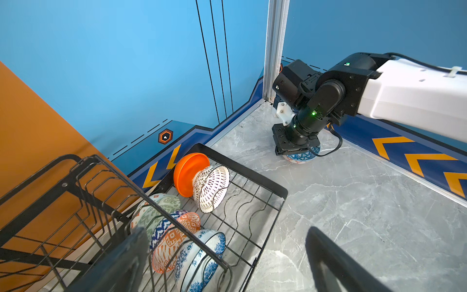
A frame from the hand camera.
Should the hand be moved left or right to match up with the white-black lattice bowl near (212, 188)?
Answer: Hmm, left.
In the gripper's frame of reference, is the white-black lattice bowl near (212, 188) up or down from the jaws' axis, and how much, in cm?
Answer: Shift 18.7 cm down.
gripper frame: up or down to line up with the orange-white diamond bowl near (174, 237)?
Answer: It's down.
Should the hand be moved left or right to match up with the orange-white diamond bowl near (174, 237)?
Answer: Hmm, left.
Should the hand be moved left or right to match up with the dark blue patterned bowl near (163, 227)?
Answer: Hmm, left.
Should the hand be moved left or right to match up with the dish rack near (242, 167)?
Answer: Hmm, right.
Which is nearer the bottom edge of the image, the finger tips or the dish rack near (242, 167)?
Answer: The finger tips are closer to the bottom edge than the dish rack near (242, 167).
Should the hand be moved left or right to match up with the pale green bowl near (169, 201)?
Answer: Hmm, left.
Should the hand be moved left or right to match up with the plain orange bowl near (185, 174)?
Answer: Hmm, left.
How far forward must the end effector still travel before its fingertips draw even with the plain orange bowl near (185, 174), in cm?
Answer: 27.4 cm ahead.
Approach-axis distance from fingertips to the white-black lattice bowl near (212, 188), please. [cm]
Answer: Approx. 25.6 cm.
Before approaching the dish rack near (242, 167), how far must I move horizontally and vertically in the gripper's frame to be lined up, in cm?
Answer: The alignment correction needed for the dish rack near (242, 167) in gripper coordinates is 4.3 cm right and 15.7 cm down.
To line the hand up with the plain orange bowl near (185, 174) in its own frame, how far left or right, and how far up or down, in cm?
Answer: In the gripper frame, pointing the fingers straight at the plain orange bowl near (185, 174) calls for a shift of 10.1 cm left and 16.0 cm down.
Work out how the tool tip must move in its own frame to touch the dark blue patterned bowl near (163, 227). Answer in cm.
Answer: Shift 11.8 cm left, 18.2 cm down and 14.8 cm forward.
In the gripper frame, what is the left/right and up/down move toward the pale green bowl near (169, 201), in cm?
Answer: The alignment correction needed for the pale green bowl near (169, 201) in the gripper frame is 12.7 cm left and 18.3 cm down.
